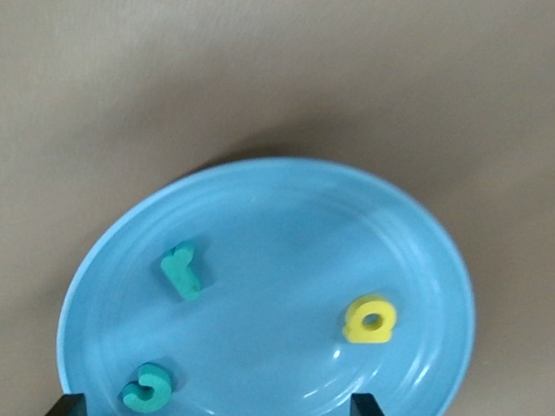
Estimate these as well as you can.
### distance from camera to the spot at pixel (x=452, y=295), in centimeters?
21.7 cm

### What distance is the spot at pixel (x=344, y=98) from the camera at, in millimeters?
203 mm

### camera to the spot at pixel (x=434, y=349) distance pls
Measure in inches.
9.2 in

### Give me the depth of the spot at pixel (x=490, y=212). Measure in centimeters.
23.2 cm

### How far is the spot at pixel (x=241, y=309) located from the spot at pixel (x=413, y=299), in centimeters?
8.7 cm

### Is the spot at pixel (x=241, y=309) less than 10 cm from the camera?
no

